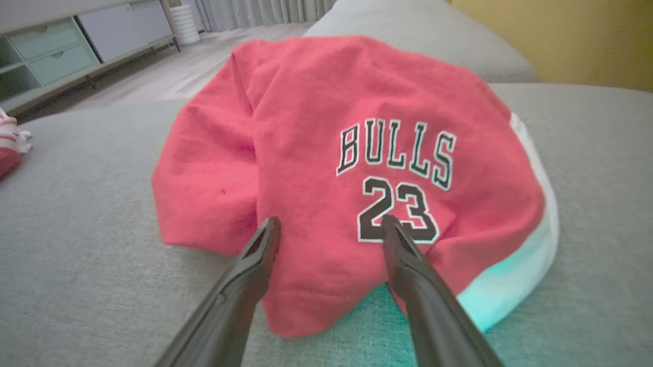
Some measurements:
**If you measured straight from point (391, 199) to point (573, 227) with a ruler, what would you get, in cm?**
Approx. 11.4 cm

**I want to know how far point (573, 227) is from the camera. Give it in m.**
Approx. 0.140 m

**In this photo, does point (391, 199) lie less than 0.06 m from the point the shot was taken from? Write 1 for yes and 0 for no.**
0

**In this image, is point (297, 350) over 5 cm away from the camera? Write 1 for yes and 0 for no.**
1

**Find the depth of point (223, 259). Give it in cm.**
Approx. 14.5 cm

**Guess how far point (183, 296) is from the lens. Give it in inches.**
Approx. 5.3 in

